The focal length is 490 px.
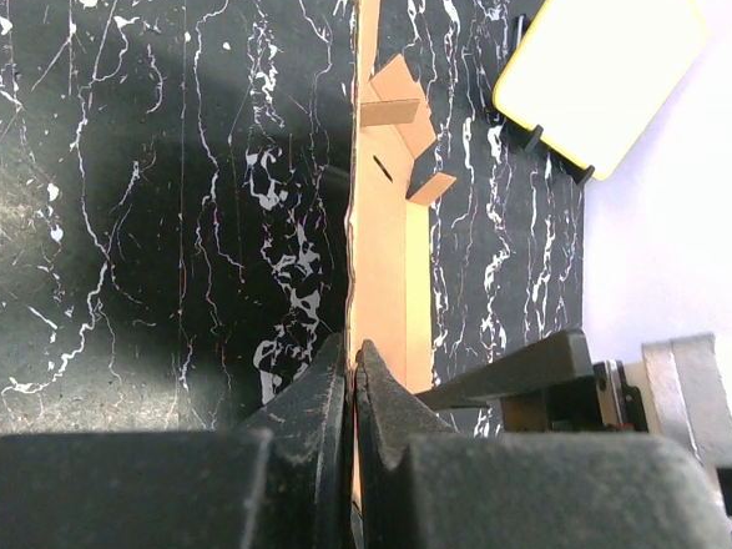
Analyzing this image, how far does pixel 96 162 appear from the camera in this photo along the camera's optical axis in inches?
10.54

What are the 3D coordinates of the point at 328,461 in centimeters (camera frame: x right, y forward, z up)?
(-0.6, 7.1, -2.7)

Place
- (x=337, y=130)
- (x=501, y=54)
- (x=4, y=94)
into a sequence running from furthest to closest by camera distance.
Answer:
1. (x=501, y=54)
2. (x=337, y=130)
3. (x=4, y=94)

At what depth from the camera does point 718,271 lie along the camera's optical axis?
2.090 ft

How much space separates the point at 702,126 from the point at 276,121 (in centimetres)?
59.6

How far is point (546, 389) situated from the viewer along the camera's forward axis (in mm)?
243

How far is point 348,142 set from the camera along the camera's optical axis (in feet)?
1.30

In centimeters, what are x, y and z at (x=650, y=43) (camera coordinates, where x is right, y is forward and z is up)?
(32.5, 56.4, 26.4)

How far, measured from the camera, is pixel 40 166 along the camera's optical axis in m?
0.25

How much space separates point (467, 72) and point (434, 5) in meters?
0.07

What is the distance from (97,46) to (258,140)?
0.353 ft

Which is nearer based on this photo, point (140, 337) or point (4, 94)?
point (4, 94)

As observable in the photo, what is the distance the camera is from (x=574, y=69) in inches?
20.59

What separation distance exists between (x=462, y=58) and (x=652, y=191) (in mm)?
371

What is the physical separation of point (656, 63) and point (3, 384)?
70.9cm

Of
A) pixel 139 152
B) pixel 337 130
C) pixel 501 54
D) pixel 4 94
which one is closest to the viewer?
pixel 4 94

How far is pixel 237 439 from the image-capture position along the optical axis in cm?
3.5

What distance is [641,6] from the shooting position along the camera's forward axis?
52.4 cm

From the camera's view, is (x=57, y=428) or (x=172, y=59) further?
(x=172, y=59)

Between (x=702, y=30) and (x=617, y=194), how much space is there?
0.716ft

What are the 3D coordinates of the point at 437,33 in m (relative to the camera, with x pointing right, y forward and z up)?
(0.068, 0.475, 0.232)

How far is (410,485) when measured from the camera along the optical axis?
3.3cm

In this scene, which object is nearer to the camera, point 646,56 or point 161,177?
point 161,177
